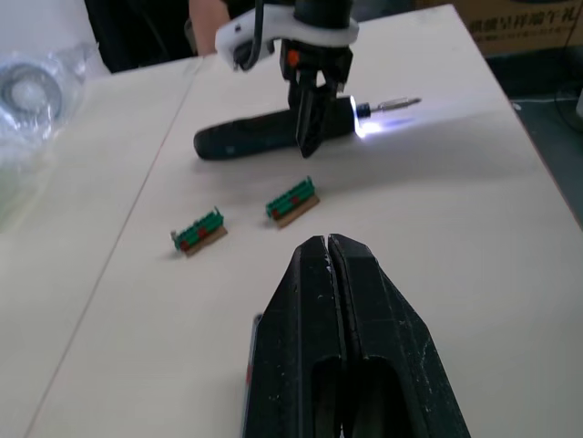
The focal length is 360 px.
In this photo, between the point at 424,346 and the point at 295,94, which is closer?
the point at 424,346

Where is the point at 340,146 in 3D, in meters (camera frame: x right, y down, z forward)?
(0.047, -0.072, 0.356)

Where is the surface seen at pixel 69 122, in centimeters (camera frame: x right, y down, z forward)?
(-32.0, -13.6, 49.9)

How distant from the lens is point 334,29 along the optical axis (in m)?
0.272

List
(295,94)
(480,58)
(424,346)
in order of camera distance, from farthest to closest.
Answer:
(480,58)
(295,94)
(424,346)

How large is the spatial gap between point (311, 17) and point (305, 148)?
11.1 cm

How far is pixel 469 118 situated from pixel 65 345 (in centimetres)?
40.8

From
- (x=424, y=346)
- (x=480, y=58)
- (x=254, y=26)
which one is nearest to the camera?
(x=424, y=346)

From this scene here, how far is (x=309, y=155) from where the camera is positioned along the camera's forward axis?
346 mm

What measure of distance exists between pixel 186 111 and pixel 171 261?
0.796ft

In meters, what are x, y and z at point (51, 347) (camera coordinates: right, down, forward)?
(-0.186, 0.099, 0.268)

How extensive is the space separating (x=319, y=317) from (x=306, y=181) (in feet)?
0.828

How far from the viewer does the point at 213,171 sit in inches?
14.63

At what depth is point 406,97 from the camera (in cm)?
38.3

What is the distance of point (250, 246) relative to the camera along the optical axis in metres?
0.296

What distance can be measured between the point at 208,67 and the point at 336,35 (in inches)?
12.99

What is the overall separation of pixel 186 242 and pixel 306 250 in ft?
0.785

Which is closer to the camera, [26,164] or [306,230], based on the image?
[306,230]

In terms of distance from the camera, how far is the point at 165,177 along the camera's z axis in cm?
38.0

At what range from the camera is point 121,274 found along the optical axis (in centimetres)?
30.4

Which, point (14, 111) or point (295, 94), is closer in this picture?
point (295, 94)

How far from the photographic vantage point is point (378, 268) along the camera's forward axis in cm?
7.3

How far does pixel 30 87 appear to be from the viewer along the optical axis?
0.486 meters
